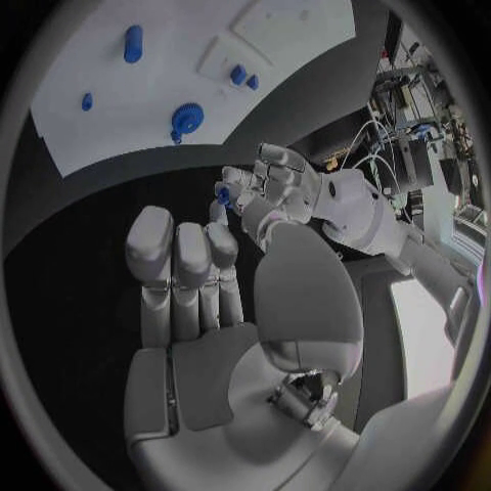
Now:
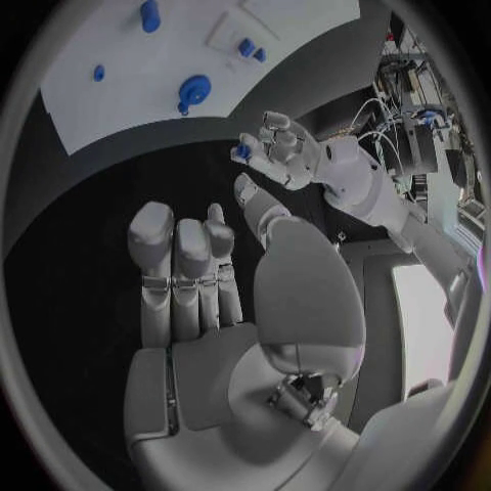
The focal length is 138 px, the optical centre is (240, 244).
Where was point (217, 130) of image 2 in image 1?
[212, 157]
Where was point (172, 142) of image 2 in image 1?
[167, 168]
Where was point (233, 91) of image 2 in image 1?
[227, 119]
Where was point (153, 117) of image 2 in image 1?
[147, 144]
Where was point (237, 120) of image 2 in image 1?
[232, 147]
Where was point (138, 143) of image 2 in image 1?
[132, 169]
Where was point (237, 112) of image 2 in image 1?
[232, 139]
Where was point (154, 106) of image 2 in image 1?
[147, 134]
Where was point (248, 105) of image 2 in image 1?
[242, 133]
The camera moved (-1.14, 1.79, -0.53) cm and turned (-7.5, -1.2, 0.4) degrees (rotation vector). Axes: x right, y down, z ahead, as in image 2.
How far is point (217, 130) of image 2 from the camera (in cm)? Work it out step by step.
Same point in image 1: (212, 157)
Lens distortion: too large to triangulate
Estimated depth ≈ 40.8 cm
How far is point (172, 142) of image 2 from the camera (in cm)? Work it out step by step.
Same point in image 1: (167, 168)
Lens distortion: too large to triangulate
Estimated depth ≈ 33.2 cm
